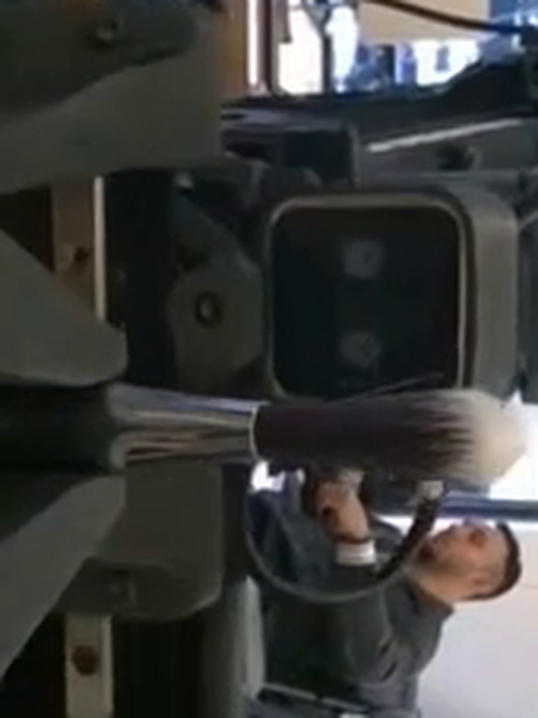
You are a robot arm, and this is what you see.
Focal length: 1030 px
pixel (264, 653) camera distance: 225.4 cm
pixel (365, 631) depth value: 220.9 cm
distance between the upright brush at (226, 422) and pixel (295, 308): 10.7 cm
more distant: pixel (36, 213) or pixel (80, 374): pixel (36, 213)
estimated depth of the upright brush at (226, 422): 9.9 cm
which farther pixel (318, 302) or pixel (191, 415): pixel (318, 302)
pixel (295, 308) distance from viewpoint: 20.4 cm
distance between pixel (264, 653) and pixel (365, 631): 22.9 cm
